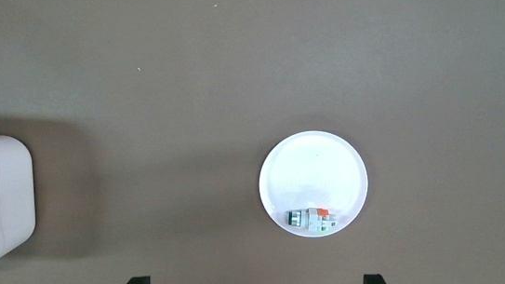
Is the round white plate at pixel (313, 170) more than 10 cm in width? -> yes
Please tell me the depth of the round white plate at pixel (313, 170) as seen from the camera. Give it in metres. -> 0.624 m
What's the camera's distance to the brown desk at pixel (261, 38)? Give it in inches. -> 23.7 in
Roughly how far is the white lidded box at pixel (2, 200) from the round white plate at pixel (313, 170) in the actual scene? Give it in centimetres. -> 48.8 cm
